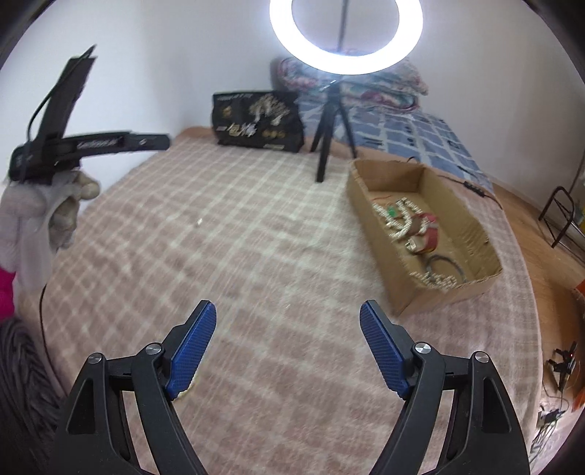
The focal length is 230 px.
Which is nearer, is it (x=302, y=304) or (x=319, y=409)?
(x=319, y=409)

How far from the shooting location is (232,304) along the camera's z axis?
24.2cm

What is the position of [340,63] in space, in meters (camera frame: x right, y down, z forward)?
(0.091, -0.313, 0.292)

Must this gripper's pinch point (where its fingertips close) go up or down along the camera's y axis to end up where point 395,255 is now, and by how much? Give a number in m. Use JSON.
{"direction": "up", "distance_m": 0.024}

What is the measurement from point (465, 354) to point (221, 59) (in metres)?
1.033

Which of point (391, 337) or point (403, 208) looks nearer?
point (391, 337)

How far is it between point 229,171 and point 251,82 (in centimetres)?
70.8

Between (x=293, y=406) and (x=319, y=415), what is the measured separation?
0.085 feet

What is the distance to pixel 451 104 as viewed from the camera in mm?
988

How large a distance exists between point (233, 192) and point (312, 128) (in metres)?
0.418

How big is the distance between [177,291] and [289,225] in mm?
181

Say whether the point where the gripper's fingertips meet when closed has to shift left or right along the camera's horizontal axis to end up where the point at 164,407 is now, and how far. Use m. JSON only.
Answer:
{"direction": "left", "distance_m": 0.036}

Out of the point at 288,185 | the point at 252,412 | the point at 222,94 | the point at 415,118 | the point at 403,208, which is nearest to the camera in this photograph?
the point at 252,412

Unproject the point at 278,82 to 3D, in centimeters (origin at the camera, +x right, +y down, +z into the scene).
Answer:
(-5.5, -90.2, 103.1)

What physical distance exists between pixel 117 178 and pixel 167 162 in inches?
6.06

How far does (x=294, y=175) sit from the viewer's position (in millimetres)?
429

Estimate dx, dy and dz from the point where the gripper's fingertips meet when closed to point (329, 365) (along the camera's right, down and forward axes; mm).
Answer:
(40, 84, 65)

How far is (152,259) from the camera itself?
28.5cm

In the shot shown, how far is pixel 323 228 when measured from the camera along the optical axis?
32.5 cm

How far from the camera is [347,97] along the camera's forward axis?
92.5 cm

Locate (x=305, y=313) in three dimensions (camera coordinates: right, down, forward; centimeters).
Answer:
(1.9, 7.6, 23.5)

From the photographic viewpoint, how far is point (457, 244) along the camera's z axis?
28.6cm

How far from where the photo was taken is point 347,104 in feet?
3.119

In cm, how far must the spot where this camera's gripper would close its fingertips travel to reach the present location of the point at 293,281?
13.5

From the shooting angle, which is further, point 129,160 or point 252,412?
point 129,160

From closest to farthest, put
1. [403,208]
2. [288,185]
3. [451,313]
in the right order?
1. [451,313]
2. [403,208]
3. [288,185]

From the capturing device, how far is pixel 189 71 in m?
0.517
